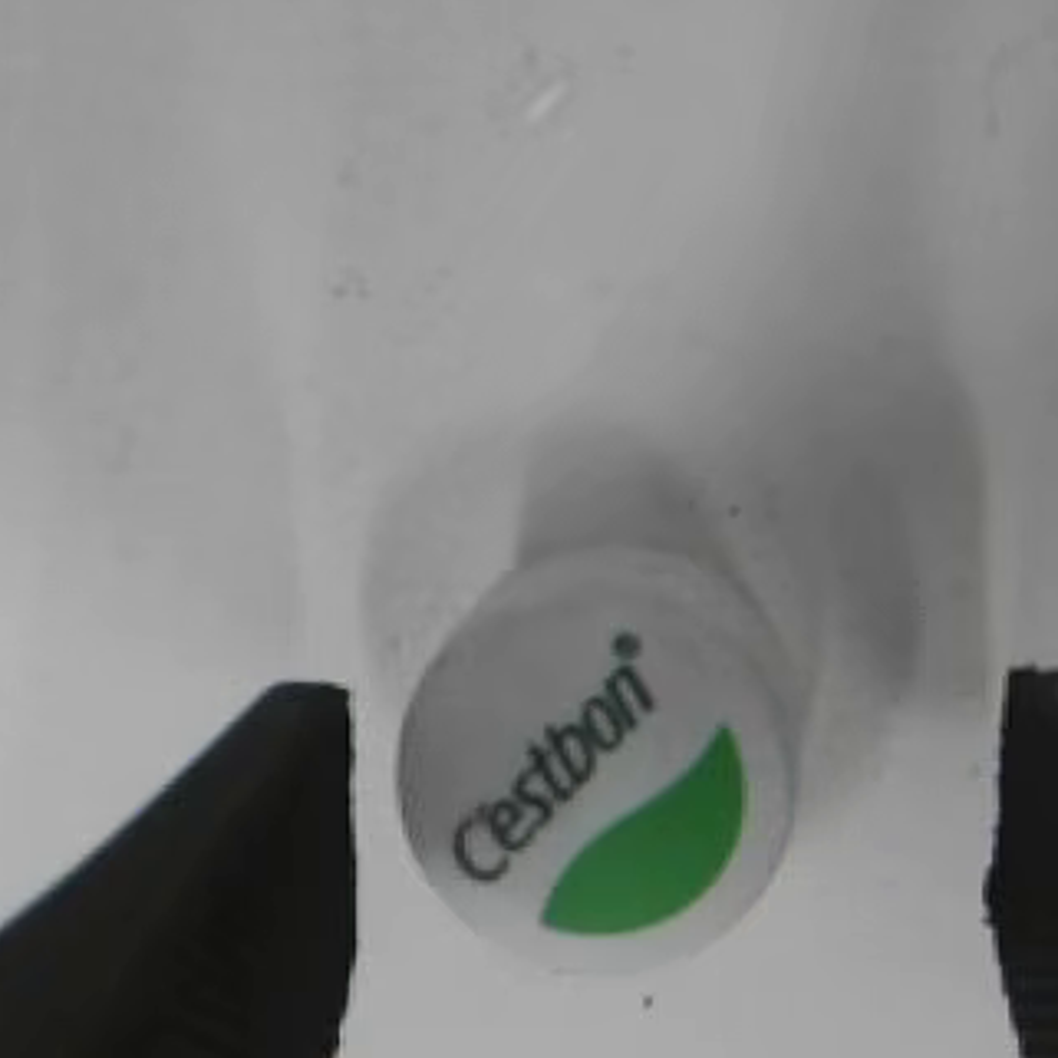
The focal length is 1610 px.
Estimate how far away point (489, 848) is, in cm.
12.0
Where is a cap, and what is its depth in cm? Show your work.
Position in the image: (594, 802)
Endpoints: (457, 912), (757, 611)
Span in the image = sqrt((757 - 457)^2 + (912 - 611)^2) = 425 px
Actual span: about 3.2 cm
Depth = focal length * actual span / span in the image = 1610 * 3.2 / 425 = 12.1 cm
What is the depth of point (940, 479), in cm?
12.2
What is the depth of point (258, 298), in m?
0.125
